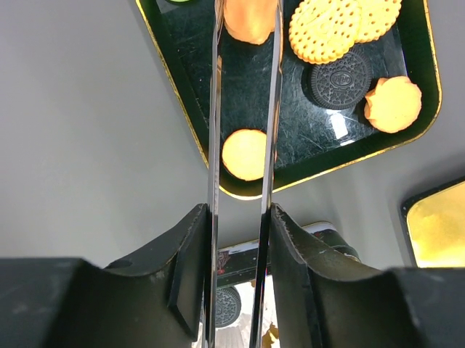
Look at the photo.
Prompt: Is the black cookie at x=339, y=83's pixel x-coordinate greater than half the image width?
Response: yes

Prompt: Would the right arm have the shorter reach to the black cookie at x=339, y=83, if arms stood at the photo's left and right edges?
Response: yes

Prompt: A gripper heading camera-left to come level with the round orange cookie at x=393, y=106 halts here. Which error is this, stopped short or overshot?
Response: overshot

